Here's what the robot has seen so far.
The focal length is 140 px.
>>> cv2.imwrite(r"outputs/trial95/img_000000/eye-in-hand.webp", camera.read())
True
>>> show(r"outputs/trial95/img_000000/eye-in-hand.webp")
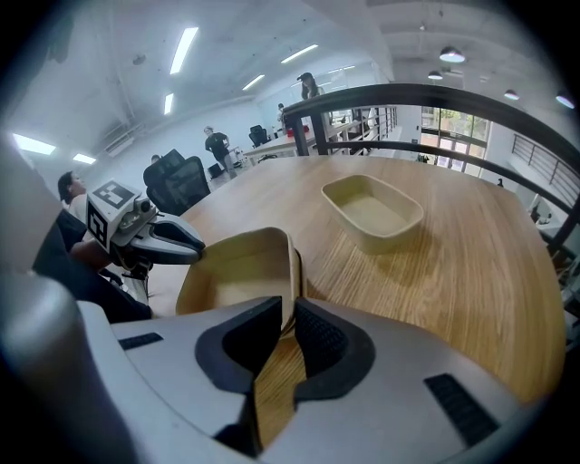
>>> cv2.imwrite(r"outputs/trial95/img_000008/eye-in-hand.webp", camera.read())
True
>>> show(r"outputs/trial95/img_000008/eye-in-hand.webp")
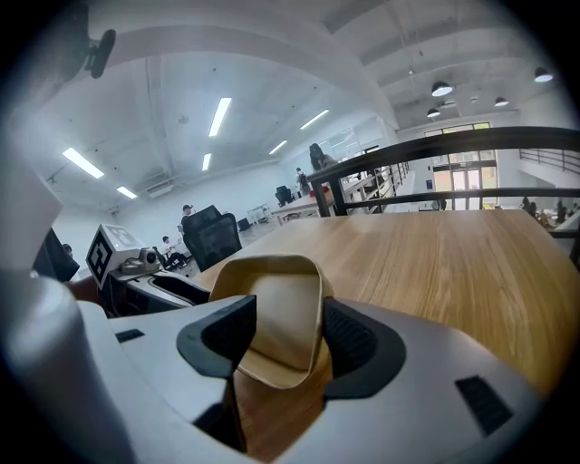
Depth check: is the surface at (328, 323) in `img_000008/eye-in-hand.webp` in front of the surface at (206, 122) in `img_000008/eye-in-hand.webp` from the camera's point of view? Yes.
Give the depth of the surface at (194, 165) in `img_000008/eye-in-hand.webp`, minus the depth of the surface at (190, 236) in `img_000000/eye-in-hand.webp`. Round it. 420 centimetres.
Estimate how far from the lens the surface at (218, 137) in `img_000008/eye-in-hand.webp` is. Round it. Approximately 372 centimetres.
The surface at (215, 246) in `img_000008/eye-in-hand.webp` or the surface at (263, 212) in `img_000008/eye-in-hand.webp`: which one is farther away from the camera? The surface at (263, 212) in `img_000008/eye-in-hand.webp`.
